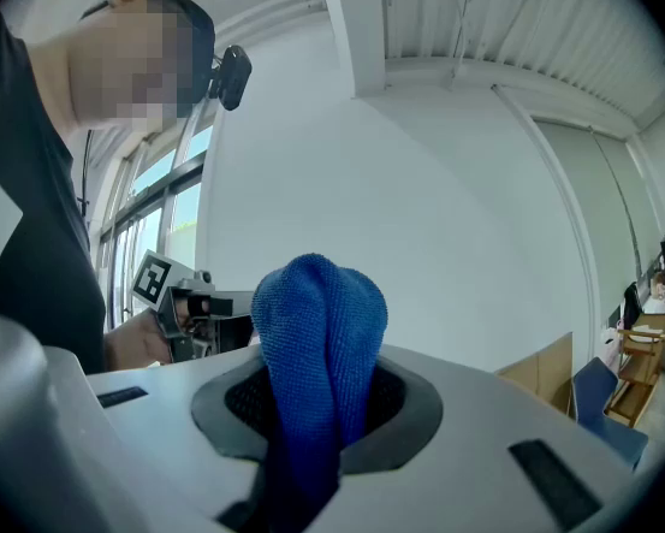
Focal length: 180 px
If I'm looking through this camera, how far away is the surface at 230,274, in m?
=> 0.88
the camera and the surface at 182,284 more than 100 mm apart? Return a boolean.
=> true
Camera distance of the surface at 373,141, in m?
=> 0.83
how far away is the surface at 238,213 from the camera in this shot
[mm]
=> 916
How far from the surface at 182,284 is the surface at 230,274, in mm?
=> 778
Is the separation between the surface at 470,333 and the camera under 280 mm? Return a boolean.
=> false
